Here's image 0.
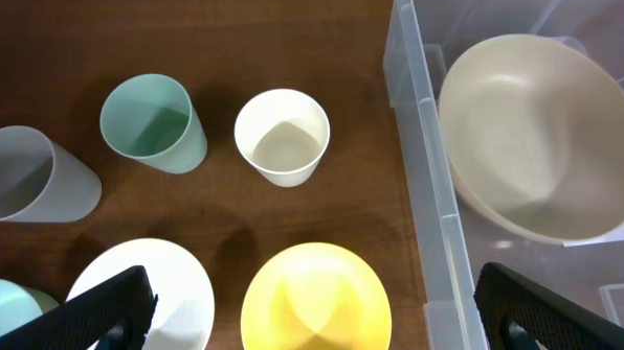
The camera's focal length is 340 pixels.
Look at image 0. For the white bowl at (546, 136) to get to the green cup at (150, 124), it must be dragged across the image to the left.
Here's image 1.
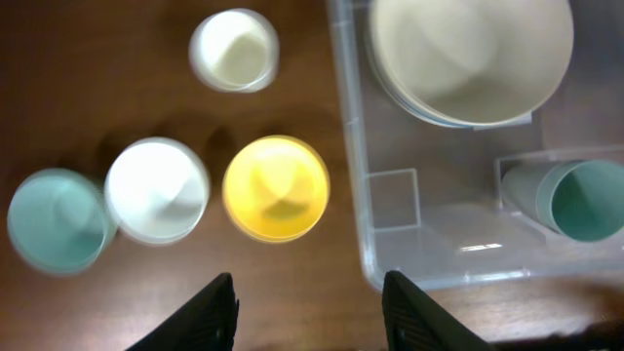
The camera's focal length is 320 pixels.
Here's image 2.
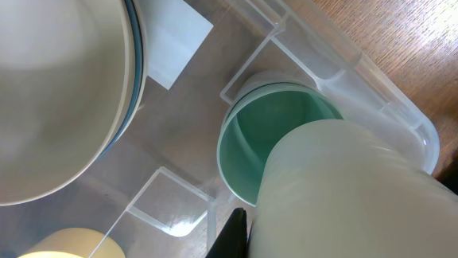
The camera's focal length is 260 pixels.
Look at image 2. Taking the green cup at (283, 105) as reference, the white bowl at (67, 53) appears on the left side in the photo.
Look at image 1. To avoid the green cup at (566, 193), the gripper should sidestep left.
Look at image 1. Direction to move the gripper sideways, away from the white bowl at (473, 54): left.
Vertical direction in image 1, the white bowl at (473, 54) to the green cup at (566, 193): down.
